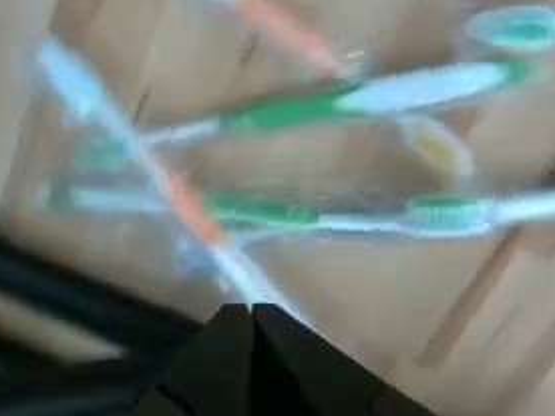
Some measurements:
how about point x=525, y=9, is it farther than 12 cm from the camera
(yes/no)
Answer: Yes
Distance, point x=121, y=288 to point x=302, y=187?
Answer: About 10.0 cm
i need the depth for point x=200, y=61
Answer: About 26.9 cm
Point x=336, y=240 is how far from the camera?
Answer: About 28.9 cm
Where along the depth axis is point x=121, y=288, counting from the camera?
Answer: About 30.5 cm
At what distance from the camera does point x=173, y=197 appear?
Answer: About 28.5 cm
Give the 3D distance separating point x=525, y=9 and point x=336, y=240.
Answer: About 11.4 cm
